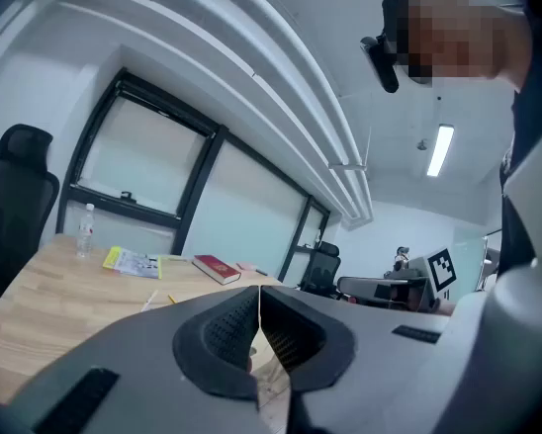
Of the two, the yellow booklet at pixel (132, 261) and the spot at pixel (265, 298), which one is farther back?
The yellow booklet at pixel (132, 261).
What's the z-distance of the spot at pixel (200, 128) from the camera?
Approximately 99.9 cm.
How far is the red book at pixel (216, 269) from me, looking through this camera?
Approximately 80.9 cm.
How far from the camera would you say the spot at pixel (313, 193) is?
Approximately 227.9 cm.
